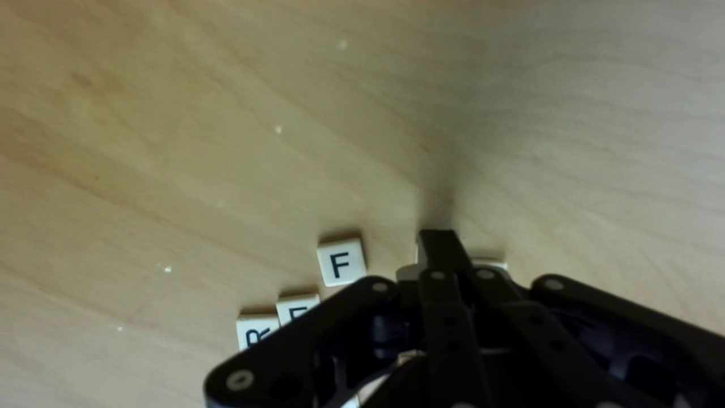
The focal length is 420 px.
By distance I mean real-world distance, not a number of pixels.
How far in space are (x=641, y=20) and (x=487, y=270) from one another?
0.354 ft

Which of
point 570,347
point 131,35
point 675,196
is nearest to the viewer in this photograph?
point 570,347

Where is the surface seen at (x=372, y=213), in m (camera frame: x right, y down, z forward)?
(0.003, 0.003, 0.172)

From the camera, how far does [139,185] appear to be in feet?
0.549

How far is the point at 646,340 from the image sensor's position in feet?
0.325

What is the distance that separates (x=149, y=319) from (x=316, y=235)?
8.7cm

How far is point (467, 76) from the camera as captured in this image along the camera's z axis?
6.11 inches

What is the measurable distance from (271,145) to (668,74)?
0.153 meters

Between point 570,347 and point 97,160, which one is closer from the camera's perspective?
point 570,347

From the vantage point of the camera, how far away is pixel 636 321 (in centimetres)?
10.4

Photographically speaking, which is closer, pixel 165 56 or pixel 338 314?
pixel 338 314

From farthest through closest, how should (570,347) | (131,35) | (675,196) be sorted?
(675,196)
(131,35)
(570,347)

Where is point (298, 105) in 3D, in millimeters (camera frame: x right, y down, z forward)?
(-26, -39, 158)

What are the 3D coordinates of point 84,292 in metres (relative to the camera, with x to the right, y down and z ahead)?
(-0.124, 0.038, 0.183)

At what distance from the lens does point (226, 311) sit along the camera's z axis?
18.7 cm

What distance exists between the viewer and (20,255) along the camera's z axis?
0.582ft

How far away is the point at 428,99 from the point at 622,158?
82 mm

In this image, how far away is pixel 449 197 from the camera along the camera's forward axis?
0.171 metres

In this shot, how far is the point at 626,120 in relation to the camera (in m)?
0.161

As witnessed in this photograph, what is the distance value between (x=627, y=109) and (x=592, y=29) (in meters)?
0.034

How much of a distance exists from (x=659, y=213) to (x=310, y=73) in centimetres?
15.3

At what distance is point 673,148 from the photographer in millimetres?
165
